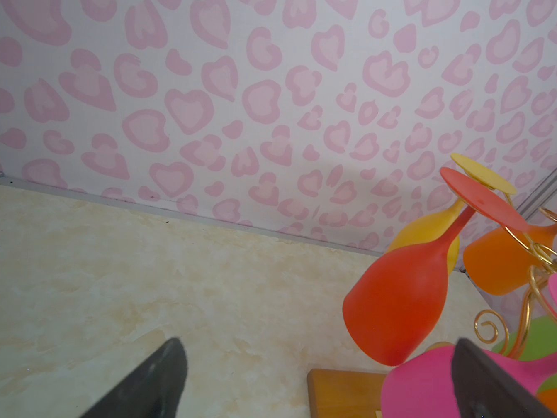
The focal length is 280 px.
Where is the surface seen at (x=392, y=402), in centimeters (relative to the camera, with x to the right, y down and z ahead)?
(9.8, 15.3, 23.2)

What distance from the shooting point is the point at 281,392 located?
39.1 centimetres

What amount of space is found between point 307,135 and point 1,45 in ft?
1.438

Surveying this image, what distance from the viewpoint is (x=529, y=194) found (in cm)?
70.1

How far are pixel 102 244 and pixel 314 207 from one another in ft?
1.277

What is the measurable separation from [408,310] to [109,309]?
369 mm

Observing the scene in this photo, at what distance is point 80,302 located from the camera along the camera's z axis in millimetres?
392

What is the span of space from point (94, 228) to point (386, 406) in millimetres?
466

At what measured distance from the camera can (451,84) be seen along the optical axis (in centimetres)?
50.1

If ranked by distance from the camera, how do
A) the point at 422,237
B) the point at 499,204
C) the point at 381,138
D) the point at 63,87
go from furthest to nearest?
the point at 381,138, the point at 63,87, the point at 422,237, the point at 499,204

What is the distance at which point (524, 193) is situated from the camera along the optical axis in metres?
0.699

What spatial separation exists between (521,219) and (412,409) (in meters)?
0.166

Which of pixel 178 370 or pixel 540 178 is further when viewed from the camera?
pixel 540 178

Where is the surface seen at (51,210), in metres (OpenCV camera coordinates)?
(-0.340, 0.000, 0.476)

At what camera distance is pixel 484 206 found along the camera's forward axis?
0.184 m

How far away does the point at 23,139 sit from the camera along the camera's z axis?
0.481 m

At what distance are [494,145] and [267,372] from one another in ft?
2.181

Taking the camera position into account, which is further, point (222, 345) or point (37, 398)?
point (222, 345)

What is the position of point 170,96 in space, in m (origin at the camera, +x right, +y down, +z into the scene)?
(-0.168, -0.169, 0.463)

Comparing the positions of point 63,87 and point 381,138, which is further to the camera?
point 381,138

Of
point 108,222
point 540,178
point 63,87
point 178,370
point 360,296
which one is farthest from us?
point 540,178

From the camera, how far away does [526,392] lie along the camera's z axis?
0.062 m

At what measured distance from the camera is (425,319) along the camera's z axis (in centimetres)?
23.4
